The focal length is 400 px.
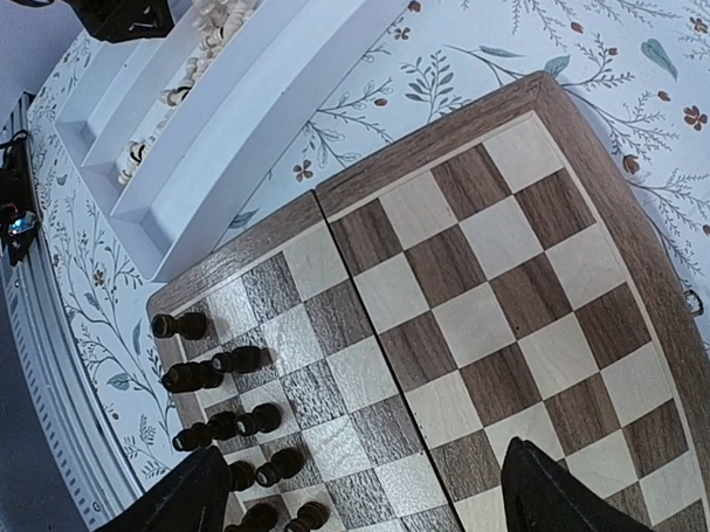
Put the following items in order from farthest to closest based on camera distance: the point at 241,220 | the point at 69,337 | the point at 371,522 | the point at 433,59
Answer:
the point at 69,337, the point at 241,220, the point at 433,59, the point at 371,522

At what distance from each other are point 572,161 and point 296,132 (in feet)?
0.544

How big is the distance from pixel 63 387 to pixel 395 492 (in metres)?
0.337

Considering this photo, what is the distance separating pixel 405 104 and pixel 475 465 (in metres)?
0.202

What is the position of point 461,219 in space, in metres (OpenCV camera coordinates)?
(0.050, -0.022, 0.183)

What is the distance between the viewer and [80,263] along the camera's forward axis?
0.318 metres

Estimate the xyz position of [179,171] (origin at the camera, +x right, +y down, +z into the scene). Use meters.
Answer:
(-0.134, -0.072, 0.280)

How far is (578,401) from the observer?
0.154 metres

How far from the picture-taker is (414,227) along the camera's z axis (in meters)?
0.190

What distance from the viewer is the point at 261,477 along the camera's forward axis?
0.569 ft

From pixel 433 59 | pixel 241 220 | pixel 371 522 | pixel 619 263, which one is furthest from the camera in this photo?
pixel 241 220

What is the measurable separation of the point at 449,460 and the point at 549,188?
13.6cm

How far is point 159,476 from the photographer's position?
257 millimetres

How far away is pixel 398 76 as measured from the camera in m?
0.231

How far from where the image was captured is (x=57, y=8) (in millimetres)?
379

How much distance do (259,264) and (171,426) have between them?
150 millimetres

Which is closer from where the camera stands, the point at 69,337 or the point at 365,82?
the point at 365,82

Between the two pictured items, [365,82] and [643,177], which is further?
[365,82]

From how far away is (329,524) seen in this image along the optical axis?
0.184 metres

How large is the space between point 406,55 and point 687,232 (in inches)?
7.84

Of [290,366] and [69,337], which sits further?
[69,337]

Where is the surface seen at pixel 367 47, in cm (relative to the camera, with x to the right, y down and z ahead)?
(0.8, -14.4, 23.7)

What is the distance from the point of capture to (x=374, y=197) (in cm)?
19.8
